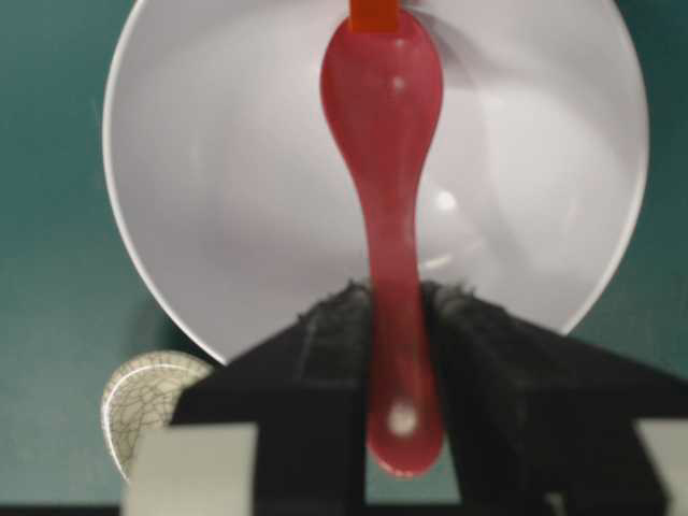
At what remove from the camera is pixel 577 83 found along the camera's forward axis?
0.203 metres

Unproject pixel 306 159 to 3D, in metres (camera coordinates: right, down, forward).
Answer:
(-0.012, -0.040, 0.253)

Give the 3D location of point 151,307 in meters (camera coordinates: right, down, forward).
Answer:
(-0.079, 0.016, 0.294)

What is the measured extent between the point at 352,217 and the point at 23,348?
0.163 m

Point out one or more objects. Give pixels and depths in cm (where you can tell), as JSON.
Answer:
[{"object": "block", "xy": [373, 14]}, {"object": "spoon", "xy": [386, 129], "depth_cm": 16.1}, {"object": "bowl", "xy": [216, 161], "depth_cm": 24.2}]

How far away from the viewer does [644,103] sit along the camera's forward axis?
18.6cm

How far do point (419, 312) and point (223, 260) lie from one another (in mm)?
105

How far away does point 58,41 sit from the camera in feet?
0.880

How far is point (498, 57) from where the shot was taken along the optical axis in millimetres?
227

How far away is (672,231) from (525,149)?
0.233ft

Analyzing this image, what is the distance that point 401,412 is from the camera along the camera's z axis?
143mm

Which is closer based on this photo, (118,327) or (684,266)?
(684,266)

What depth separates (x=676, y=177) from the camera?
0.251 metres

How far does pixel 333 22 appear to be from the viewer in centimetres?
23.4

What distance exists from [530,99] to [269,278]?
10.6 cm

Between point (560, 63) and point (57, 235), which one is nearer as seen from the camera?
point (560, 63)

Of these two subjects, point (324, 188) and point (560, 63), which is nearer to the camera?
point (560, 63)

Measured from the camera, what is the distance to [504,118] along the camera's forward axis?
0.236 meters
